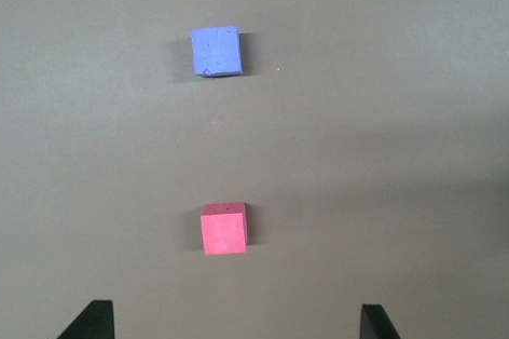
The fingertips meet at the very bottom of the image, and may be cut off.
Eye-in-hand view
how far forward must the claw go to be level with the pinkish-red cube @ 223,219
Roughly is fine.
17 in
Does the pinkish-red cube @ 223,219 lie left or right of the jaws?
left
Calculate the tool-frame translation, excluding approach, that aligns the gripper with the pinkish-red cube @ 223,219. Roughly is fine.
2 in to the left and 2 in down
